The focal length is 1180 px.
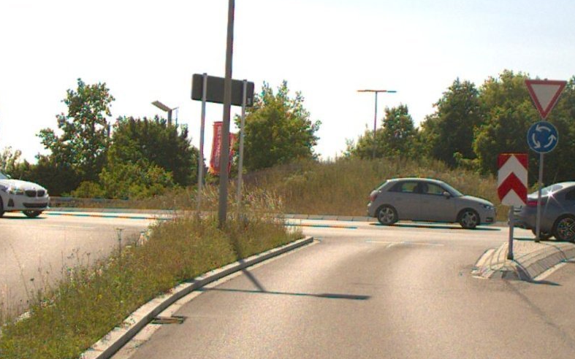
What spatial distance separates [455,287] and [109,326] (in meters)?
6.57

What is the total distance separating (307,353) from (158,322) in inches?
79.8

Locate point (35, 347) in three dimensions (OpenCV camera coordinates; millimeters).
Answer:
(-1866, 1188, 8738)

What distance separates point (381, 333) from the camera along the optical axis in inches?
426

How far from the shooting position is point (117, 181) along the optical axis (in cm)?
7661

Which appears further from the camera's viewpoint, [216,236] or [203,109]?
[203,109]

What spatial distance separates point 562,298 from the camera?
46.4 feet

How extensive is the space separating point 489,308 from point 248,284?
3.32 meters

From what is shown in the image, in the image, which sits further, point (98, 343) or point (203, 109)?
point (203, 109)

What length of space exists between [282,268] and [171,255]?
2.04m

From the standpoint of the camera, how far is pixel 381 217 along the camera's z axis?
36.1 metres

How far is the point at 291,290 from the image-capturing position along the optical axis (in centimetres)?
1427

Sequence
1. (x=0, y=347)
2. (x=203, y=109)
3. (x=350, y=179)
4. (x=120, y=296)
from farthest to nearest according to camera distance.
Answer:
(x=350, y=179) > (x=203, y=109) > (x=120, y=296) > (x=0, y=347)

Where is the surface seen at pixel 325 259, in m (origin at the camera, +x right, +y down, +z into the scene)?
(0.61, 1.23, 19.08)

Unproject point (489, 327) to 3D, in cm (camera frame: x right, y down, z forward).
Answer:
(194, 135, 1139)

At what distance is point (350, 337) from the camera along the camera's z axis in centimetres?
1040

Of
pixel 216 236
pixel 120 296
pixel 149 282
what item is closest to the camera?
pixel 120 296

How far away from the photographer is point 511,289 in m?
15.2

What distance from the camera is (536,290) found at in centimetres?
1519

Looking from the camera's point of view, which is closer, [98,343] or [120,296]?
[98,343]

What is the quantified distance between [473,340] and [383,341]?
832mm

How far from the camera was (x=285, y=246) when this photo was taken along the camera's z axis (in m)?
21.0

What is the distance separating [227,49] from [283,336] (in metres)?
12.4
